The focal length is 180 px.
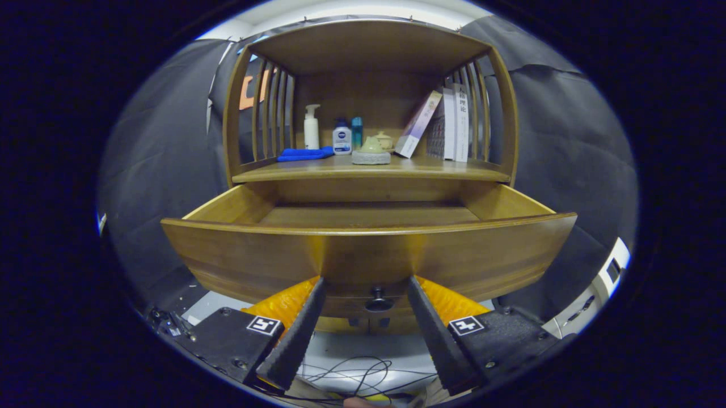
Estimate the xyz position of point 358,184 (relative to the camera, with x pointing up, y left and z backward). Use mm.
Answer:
(61, 24, -436)

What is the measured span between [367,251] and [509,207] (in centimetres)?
27.9

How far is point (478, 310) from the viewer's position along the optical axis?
0.246ft

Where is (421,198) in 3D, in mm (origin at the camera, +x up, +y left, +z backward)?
(25, -137, -455)

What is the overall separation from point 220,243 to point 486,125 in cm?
51.1

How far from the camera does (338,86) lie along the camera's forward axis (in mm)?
474

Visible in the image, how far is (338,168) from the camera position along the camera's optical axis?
0.284 meters

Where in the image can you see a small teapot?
[384,142]

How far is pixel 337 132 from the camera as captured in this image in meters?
0.517

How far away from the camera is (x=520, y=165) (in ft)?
2.102

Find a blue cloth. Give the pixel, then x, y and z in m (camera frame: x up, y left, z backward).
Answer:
[305,153], at (0.161, 0.167, -0.447)

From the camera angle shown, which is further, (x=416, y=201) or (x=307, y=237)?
(x=416, y=201)

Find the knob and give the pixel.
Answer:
[378,298]

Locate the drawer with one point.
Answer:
(368, 249)

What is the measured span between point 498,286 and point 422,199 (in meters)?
0.331

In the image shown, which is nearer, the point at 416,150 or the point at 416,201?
the point at 416,201

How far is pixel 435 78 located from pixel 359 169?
0.552m

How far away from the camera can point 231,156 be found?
252 millimetres

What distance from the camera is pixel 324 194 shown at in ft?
1.456

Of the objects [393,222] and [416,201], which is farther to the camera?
[416,201]

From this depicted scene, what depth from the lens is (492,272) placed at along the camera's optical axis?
141 millimetres
